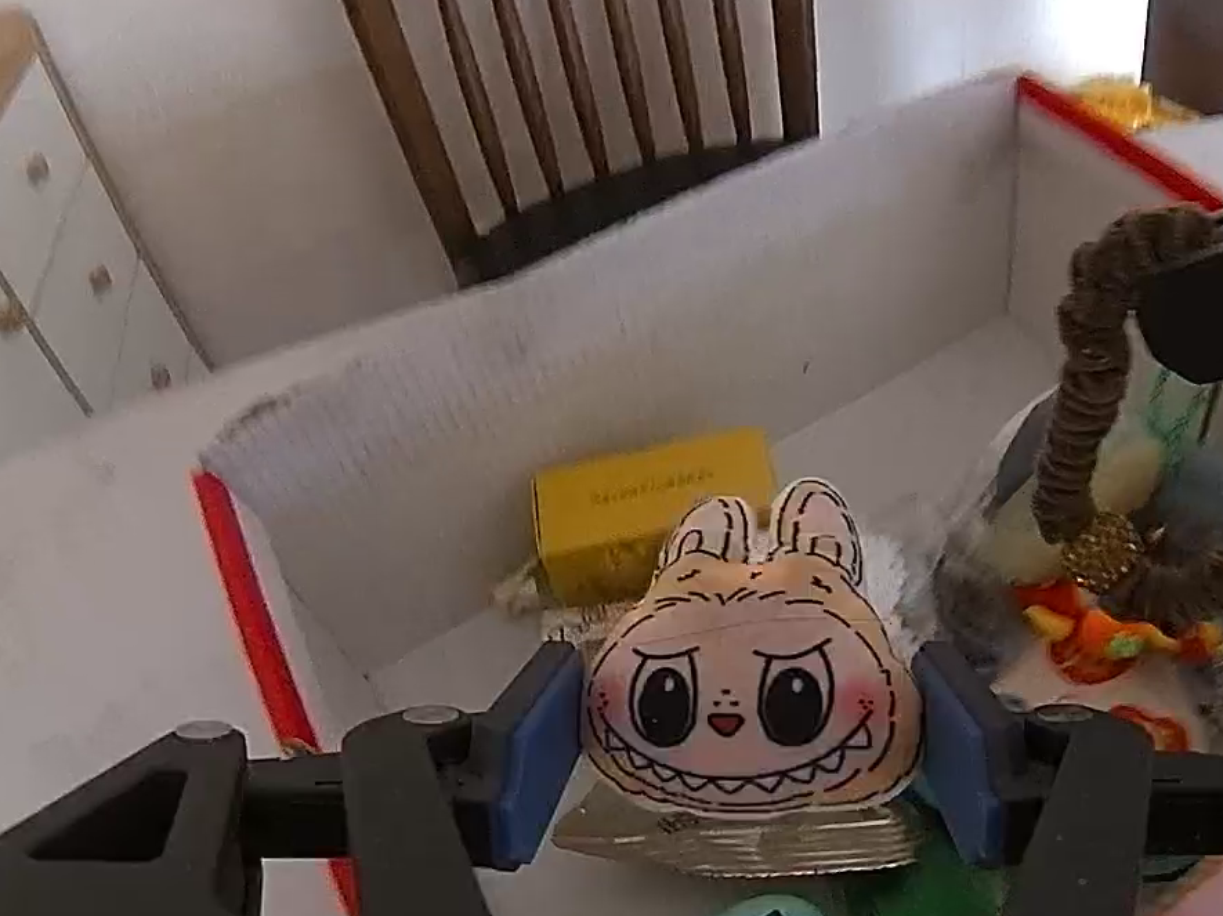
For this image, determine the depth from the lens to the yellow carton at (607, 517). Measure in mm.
~290mm

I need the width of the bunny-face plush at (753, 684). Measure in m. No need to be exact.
~0.04m

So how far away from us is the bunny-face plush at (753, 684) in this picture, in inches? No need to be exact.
~5in

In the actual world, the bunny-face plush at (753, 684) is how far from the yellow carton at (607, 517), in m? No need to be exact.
~0.16m

